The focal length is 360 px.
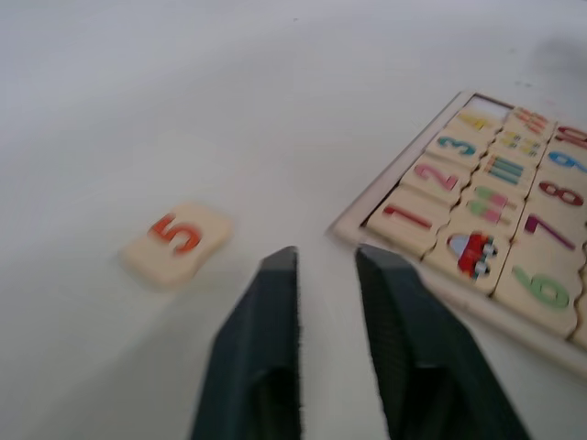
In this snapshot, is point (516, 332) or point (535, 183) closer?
point (516, 332)

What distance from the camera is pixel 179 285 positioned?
12.4cm

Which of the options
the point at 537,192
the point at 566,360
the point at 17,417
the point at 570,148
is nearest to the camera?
the point at 17,417

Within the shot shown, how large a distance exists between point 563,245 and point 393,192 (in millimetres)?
77

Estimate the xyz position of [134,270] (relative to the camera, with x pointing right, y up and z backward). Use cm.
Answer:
(-5.6, -1.8, -12.5)

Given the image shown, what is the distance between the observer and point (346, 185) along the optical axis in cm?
17.3

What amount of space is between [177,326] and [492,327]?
0.356 ft

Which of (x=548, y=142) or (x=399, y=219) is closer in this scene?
(x=399, y=219)

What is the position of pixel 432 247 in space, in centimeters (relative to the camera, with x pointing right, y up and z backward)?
(5.6, -1.2, -14.7)

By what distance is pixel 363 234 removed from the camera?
5.93 inches

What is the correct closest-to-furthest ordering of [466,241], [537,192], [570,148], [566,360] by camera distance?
1. [566,360]
2. [466,241]
3. [537,192]
4. [570,148]

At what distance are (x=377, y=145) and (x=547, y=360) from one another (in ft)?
0.417

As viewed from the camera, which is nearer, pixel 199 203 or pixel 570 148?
pixel 199 203

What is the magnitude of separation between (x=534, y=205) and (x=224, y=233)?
0.485 feet

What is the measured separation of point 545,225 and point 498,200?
22 millimetres

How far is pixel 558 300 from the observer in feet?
0.441

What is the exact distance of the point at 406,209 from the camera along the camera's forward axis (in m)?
0.162

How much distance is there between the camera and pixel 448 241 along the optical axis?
0.492 feet

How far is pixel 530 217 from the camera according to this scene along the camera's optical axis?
0.166 meters

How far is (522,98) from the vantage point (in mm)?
276

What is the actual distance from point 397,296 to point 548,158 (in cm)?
19.3

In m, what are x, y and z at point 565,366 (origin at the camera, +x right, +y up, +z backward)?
(0.090, -0.049, -0.119)

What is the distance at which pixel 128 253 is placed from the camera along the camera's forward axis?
0.426 ft
